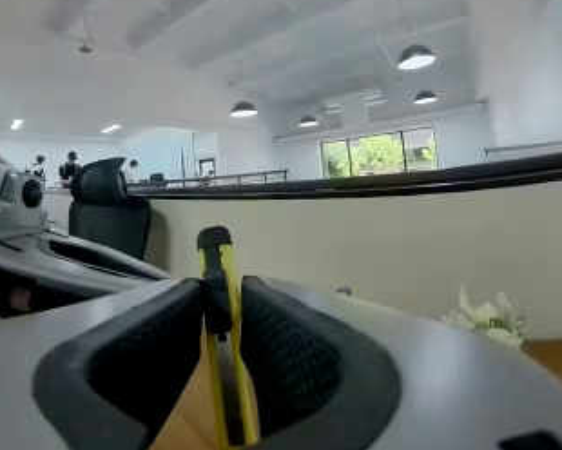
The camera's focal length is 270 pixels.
Looking at this photo, what's the depth of the surface at x=136, y=22 (metres)?
The surface at x=136, y=22 has a depth from the camera of 3.08 meters.
Looking at this photo, what's the depth of the surface at x=251, y=303 (metres)?
The surface at x=251, y=303 has a depth from the camera of 0.11 meters.
Looking at this photo, what's the depth of the surface at x=144, y=95 (metres)?
The surface at x=144, y=95 has a depth from the camera of 4.08 meters.
Looking at this photo, what's the depth of the surface at x=410, y=138 (metres)?
The surface at x=410, y=138 has a depth from the camera of 5.71 meters.
